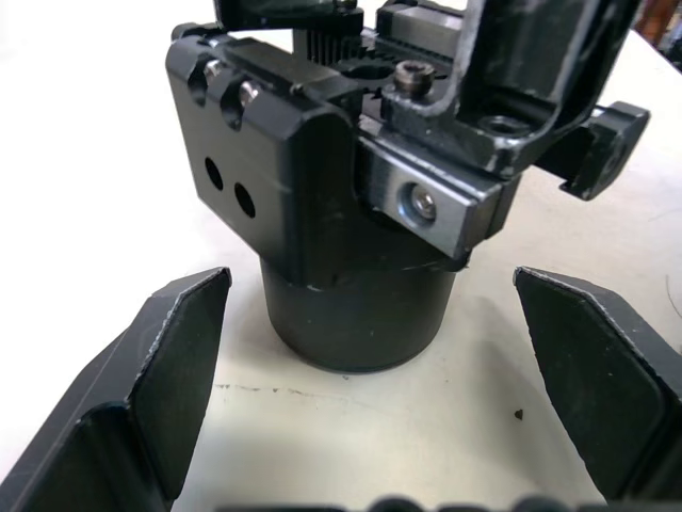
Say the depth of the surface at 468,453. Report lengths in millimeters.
Roughly 84 mm

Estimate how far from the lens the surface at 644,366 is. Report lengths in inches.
Roughly 2.4 in

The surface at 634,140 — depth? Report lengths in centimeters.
Roughly 6.7 cm

